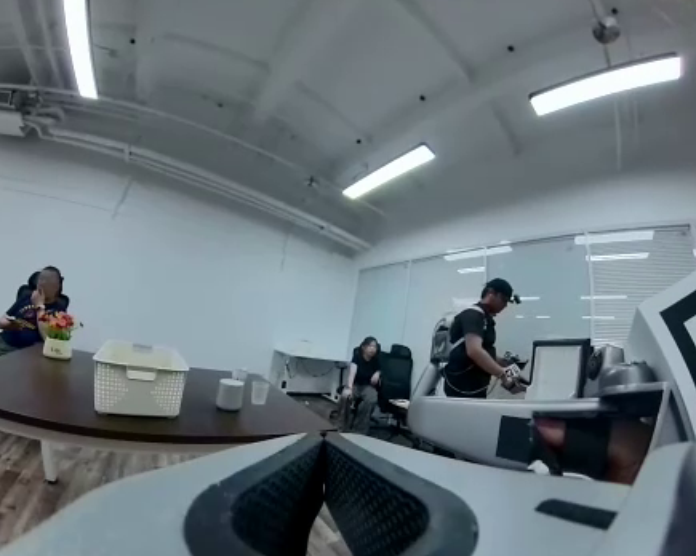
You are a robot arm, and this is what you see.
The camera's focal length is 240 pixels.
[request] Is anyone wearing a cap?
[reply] Yes, the standing person is wearing a cap.
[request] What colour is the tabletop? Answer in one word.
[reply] Brown
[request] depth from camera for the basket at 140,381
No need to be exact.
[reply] The depth is 0.4 m.
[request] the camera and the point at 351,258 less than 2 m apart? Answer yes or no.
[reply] No
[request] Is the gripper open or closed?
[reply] It looks closed.
